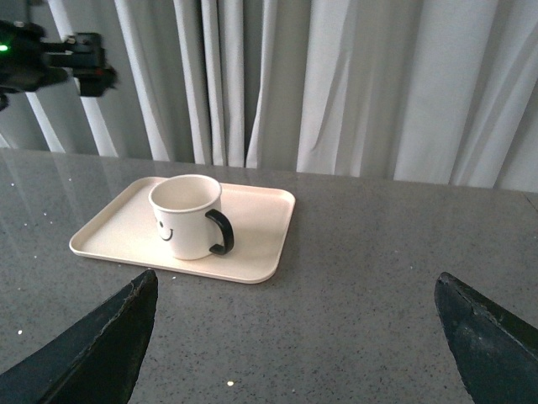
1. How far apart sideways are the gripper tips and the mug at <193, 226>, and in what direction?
left 103 millimeters
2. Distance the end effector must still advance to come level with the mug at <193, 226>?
272 millimeters
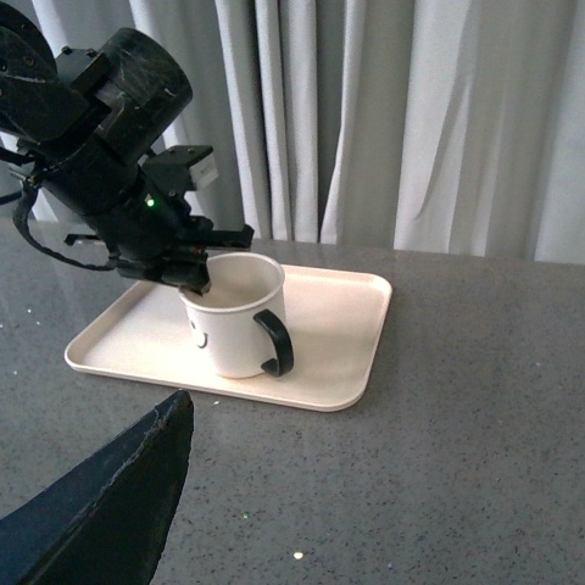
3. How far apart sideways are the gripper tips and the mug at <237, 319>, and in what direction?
left 108 millimeters
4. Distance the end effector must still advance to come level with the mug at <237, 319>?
267 millimeters
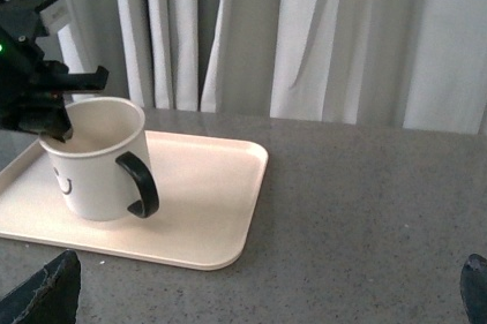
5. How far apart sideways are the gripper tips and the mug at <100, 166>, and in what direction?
left 127 millimeters
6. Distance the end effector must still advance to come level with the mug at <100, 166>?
276 millimeters
